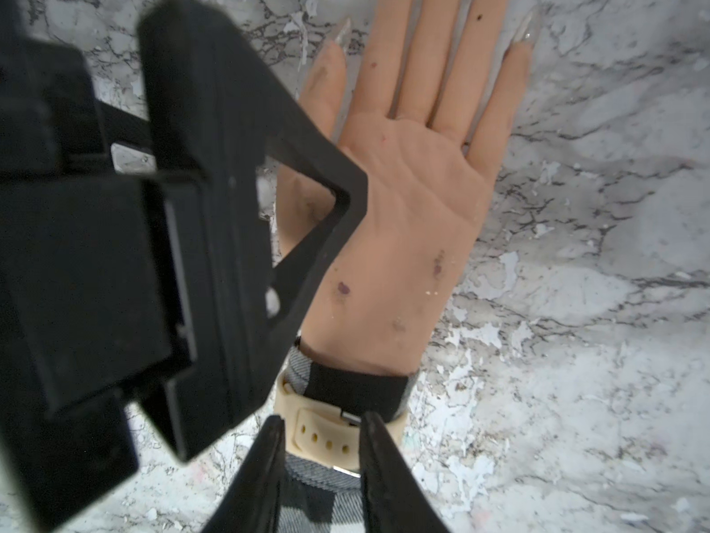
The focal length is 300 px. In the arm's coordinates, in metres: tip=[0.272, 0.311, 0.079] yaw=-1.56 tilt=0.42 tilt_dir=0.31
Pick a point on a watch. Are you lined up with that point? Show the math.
Watch: pixel (319, 440)
Going straight down, the gripper lands at: (332, 352)
Error right in the image ≈ 0.000 m
Error up in the image ≈ -0.008 m
Image right, in the arm's axes = (cos(yaw), sin(yaw)) = (cos(-1.56), sin(-1.56)) = (0.011, -1.000)
Image up, in the arm's axes = (-sin(yaw), cos(yaw)) = (1.000, 0.011)
Move = error right * image right + error up * image up = 0.000 * (0.011, -1.000) + (-0.008) * (1.000, 0.011) = (-0.008, 0.000) m
Target = tip + move = (0.272, 0.311) + (-0.008, 0.000) = (0.264, 0.311) m
Distance to move = sqrt((-0.008)^2 + 0.000^2) = 0.008 m
Lined up (within 0.02 m)? 0.008 < 0.02, so yes
